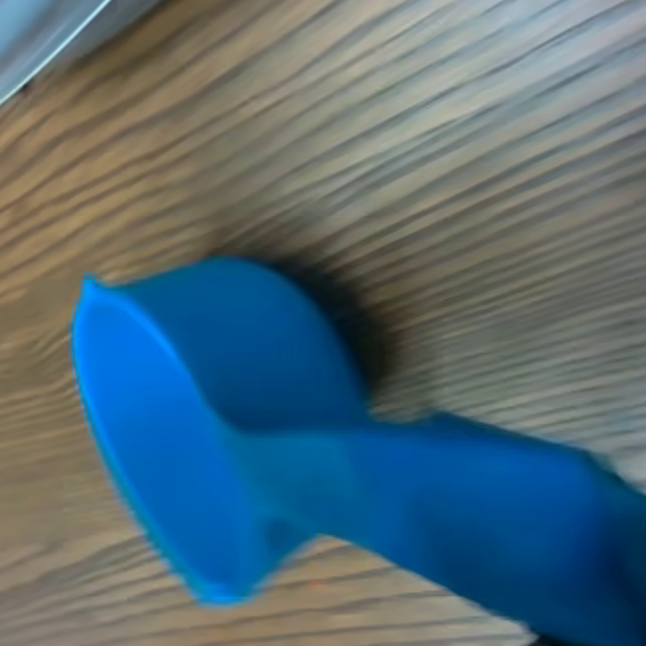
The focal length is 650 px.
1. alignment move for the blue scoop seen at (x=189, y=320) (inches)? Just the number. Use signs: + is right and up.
[-0.6, 0.3]
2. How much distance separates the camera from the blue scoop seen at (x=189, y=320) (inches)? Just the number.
6.0
